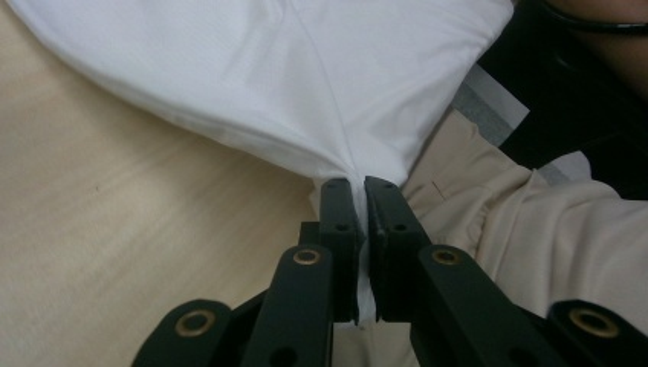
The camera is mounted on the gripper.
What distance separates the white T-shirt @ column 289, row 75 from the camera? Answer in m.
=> I'd say 0.189 meters.
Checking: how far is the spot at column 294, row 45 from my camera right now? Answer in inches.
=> 8.0 inches from the camera.
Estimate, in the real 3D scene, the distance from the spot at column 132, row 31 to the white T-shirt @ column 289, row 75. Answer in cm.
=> Best guess: 8.3 centimeters.
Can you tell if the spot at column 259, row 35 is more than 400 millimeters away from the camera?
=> No.
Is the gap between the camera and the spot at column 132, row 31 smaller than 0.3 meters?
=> Yes.
